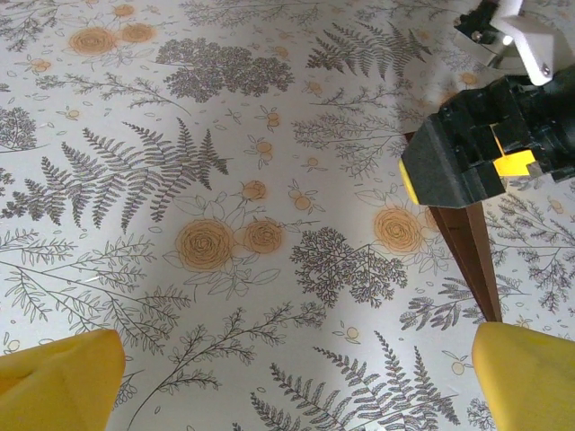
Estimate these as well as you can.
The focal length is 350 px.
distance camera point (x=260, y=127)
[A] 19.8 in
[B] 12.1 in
B

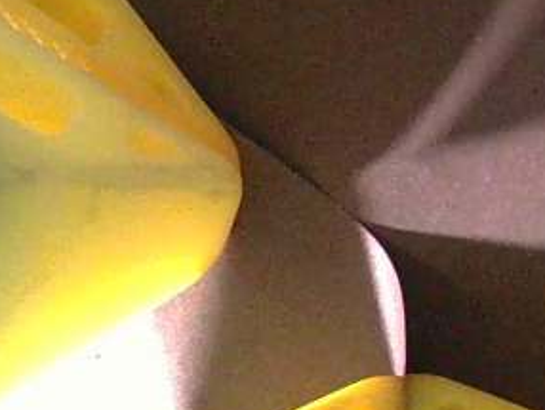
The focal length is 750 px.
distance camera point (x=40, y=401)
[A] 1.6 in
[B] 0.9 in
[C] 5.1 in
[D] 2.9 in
C

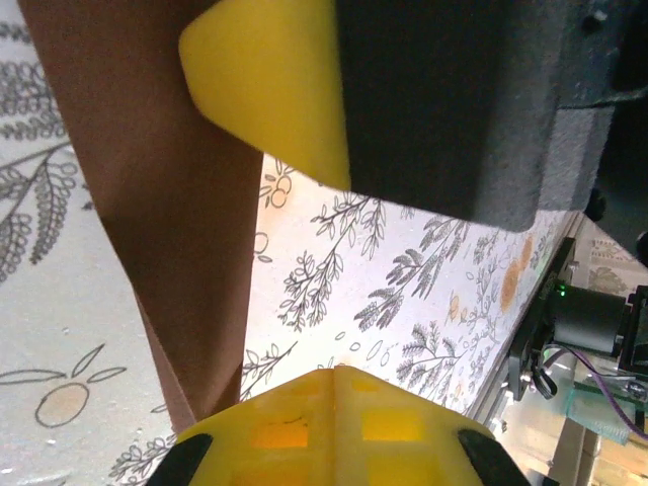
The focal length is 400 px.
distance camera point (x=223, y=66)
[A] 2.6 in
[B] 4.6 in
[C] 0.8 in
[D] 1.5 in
A

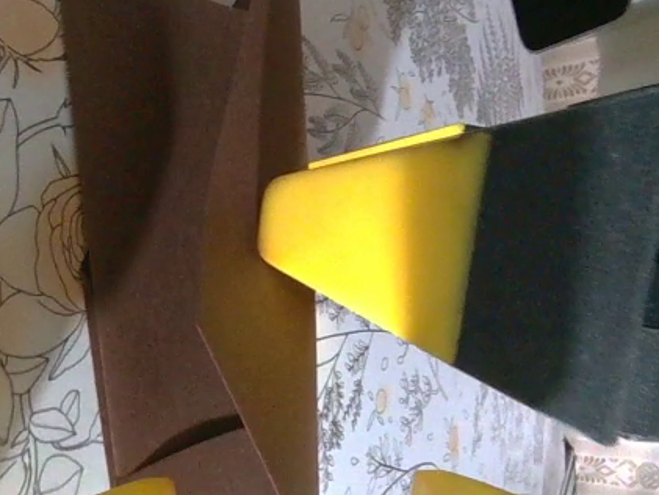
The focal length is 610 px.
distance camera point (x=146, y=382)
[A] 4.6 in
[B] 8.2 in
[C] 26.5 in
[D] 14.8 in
A

